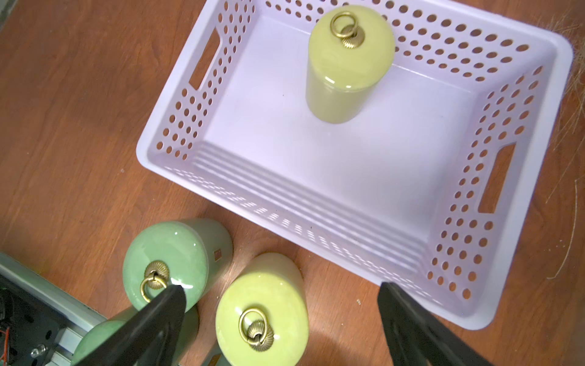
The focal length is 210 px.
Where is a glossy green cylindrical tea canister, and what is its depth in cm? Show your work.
Position in the image: (352, 36)
Endpoints: (309, 38), (375, 85)
Span in pixels = √((375 − 309)² + (85 − 38)²) = 81 px
Real span ≈ 7.4 cm
Distance from the camera = focal length × real span ÷ span in pixels = 210 × 7.4 ÷ 81 = 19.2 cm
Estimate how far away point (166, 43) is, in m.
0.30
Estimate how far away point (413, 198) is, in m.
0.25
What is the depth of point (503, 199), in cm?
17.6
